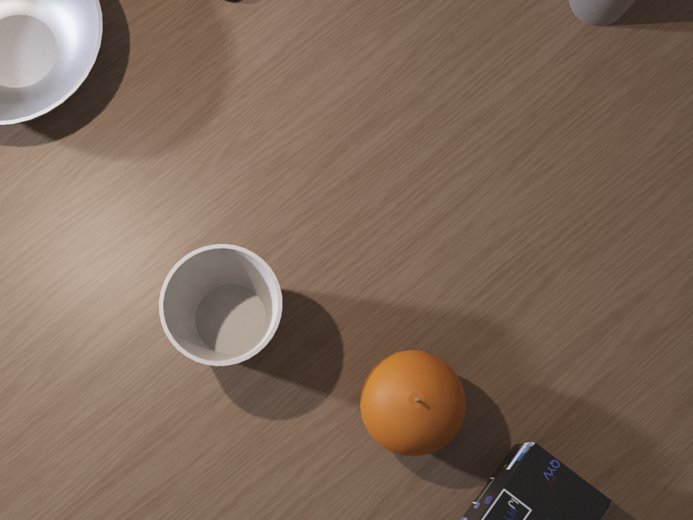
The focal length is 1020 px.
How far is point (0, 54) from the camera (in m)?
0.827
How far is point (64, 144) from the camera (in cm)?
81.7
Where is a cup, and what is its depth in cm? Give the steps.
Pixel: (220, 305)
Opposite edges: (159, 305), (281, 305)
Size in the image = 281 - 159 = 122 px
Physical size ≈ 8.6 cm
Distance from the camera = focal length × physical size / size in the image = 1020 × 8.6 / 122 = 71.9 cm
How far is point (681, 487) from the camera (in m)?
0.771
